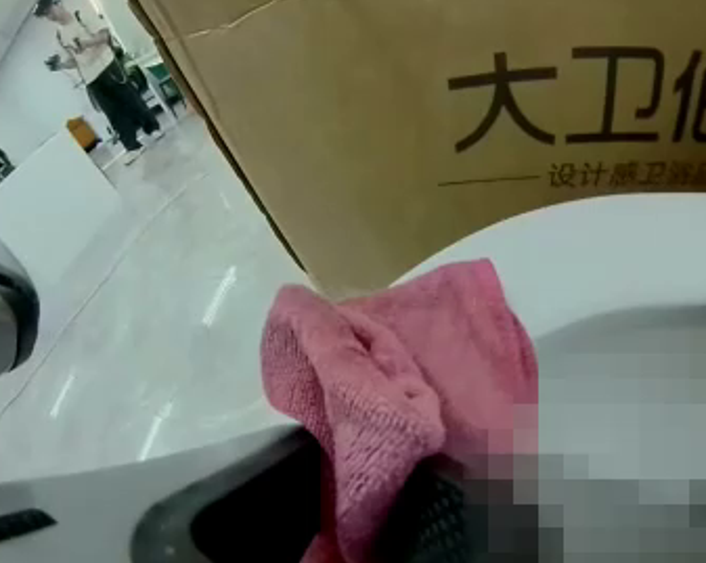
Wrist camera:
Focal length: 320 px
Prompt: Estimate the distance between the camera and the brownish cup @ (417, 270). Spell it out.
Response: no brownish cup in this image

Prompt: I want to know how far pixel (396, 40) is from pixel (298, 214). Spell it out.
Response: twenty-one centimetres

